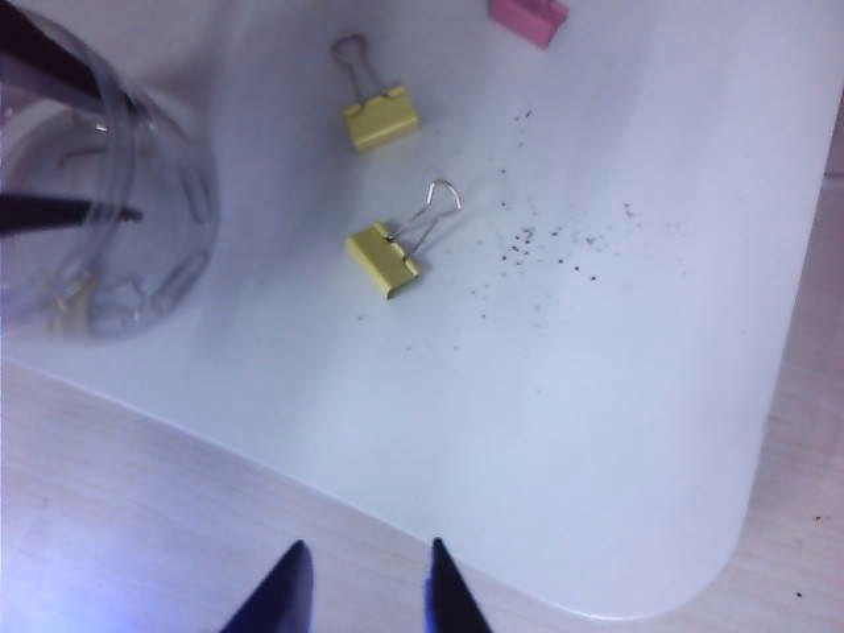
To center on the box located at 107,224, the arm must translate left.
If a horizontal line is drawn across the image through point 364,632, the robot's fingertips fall above it.
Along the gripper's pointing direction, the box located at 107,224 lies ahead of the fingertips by 15.5 centimeters.
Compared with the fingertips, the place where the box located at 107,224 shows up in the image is higher.
